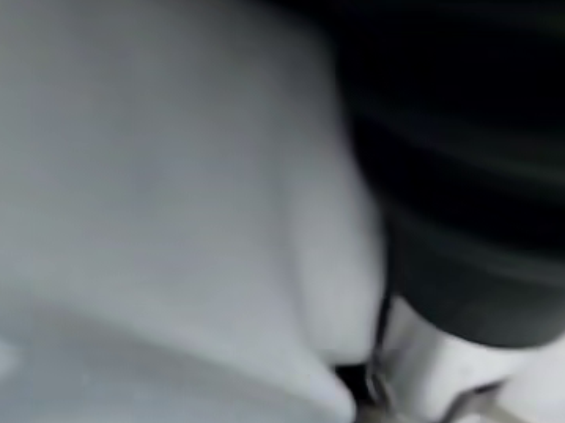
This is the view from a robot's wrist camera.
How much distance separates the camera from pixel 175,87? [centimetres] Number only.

10.2

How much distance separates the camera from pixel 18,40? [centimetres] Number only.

9.0

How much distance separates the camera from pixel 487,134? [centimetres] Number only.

6.8

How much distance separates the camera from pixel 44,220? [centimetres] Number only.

9.4

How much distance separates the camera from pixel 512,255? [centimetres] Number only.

8.3

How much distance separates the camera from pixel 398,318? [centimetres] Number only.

11.8

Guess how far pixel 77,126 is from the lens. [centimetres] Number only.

10.1

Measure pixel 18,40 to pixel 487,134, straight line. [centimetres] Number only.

8.5

